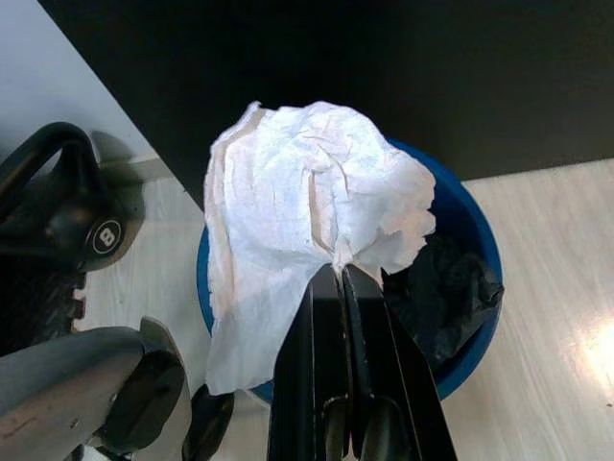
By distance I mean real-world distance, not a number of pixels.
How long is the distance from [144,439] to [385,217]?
32.0 cm

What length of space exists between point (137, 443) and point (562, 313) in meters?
0.597

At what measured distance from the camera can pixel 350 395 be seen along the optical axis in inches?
2.63

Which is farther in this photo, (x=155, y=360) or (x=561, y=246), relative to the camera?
(x=561, y=246)

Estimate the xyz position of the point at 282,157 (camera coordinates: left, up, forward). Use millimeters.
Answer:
(8, 23, 131)

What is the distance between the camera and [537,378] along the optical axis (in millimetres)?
563

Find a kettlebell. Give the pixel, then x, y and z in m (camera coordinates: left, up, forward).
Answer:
(67, 221), at (0.364, 0.005, 0.601)

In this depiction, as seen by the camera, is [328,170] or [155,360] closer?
[328,170]

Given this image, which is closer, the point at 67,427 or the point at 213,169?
the point at 213,169

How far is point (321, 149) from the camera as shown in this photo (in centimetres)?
12.8

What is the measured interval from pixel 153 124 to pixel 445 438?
451 mm

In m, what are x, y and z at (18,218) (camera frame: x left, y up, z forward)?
(0.389, 0.009, 0.533)

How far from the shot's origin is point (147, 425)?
0.330 metres

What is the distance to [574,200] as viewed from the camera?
0.659 m

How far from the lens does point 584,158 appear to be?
669mm

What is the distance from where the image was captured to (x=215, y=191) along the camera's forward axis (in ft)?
0.530

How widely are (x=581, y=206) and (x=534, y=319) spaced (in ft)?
0.708

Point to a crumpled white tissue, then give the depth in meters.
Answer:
[298,212], 0.122 meters

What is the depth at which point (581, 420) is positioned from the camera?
1.773 ft

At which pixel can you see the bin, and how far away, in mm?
(470,241), 385 mm
